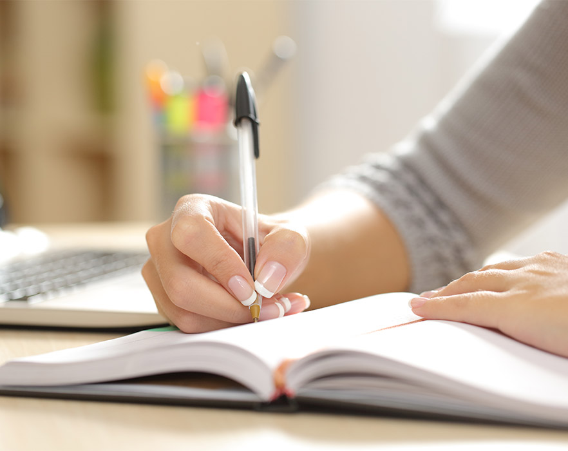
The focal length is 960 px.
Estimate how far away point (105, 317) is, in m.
0.64
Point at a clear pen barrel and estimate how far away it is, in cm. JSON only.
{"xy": [248, 192], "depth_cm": 59.0}
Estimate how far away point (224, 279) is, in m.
0.55
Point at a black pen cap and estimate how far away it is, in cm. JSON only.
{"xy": [246, 106], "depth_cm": 59.7}
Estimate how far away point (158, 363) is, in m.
0.49
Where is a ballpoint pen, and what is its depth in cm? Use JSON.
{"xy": [248, 174], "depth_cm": 59.8}
